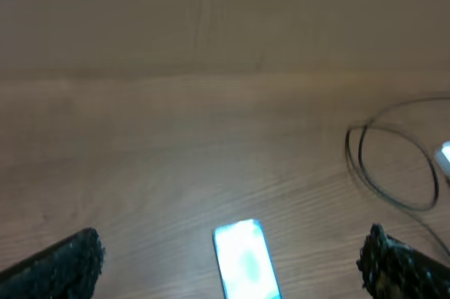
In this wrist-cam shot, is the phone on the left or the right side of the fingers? Right
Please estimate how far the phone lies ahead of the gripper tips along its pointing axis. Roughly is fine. About 202mm
